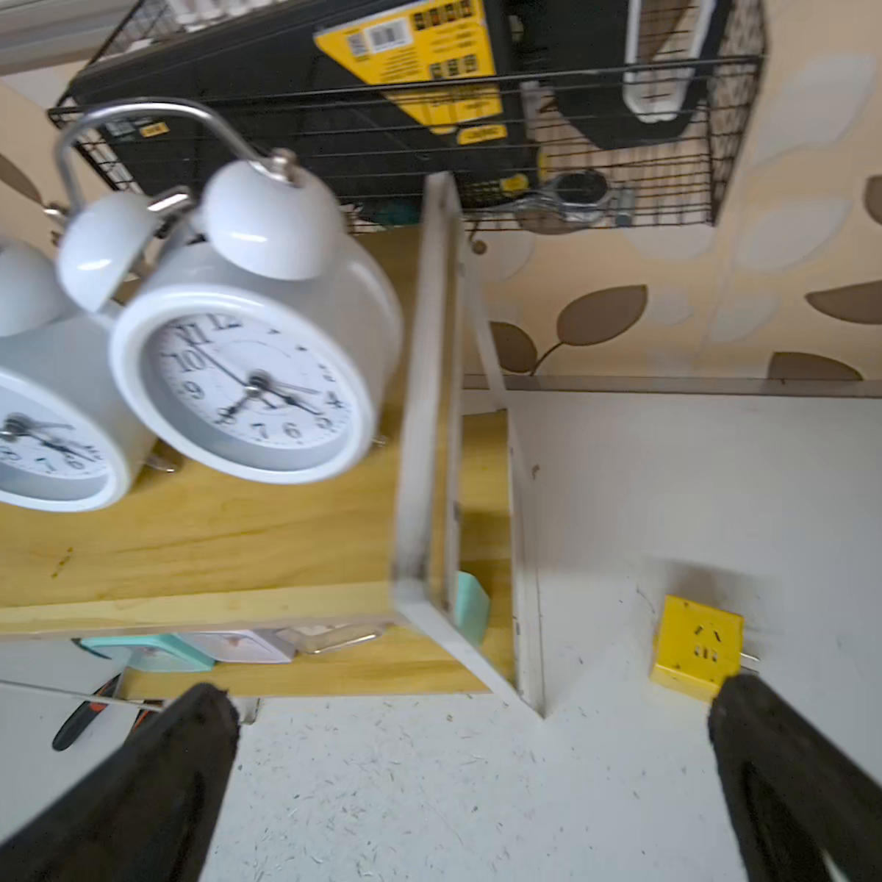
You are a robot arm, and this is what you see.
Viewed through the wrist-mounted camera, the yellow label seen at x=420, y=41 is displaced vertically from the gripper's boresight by 13 centimetres up.
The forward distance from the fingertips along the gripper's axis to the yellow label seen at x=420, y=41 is 21 centimetres.
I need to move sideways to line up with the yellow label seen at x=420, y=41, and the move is 2 centimetres left.
